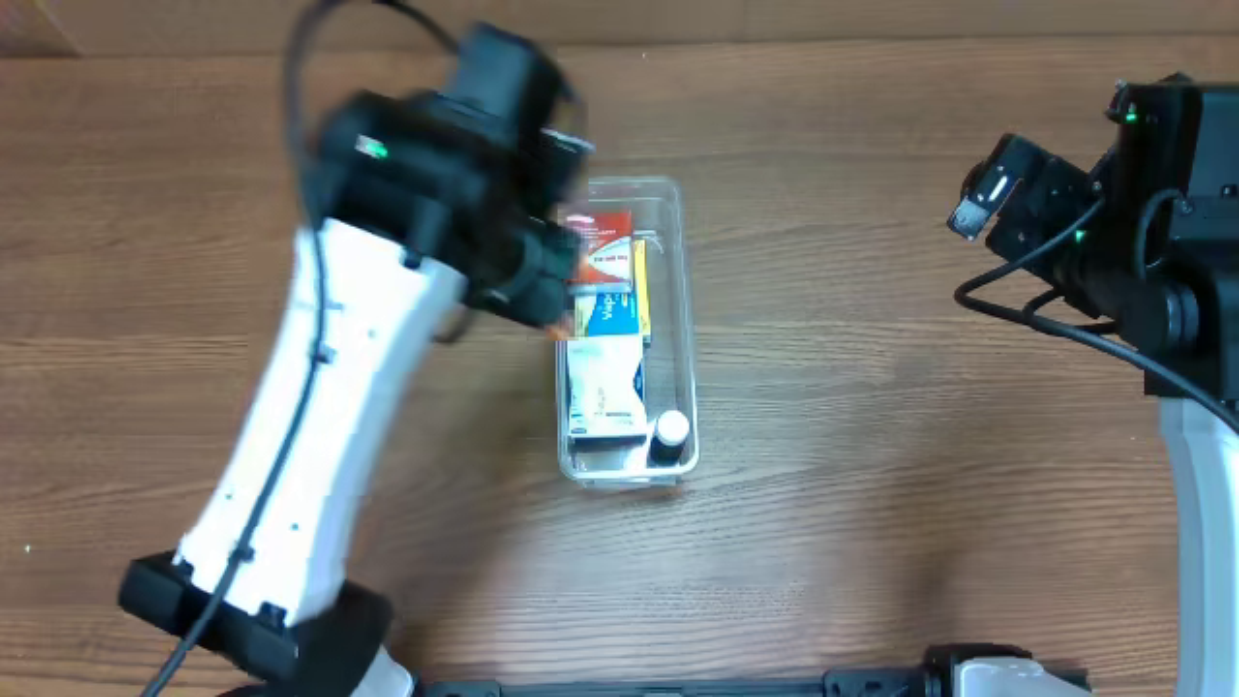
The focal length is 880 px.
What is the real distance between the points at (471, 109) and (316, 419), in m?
0.179
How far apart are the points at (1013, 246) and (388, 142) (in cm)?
37.8
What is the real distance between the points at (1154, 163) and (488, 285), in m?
0.359
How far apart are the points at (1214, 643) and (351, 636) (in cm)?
40.2
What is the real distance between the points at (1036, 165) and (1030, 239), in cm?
4.4
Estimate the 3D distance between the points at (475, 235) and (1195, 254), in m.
0.322
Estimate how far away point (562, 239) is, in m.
0.571
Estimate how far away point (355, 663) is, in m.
0.471
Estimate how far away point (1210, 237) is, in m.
0.416
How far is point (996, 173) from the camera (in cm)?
55.1
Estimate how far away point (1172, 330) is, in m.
0.383
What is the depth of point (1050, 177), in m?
0.531
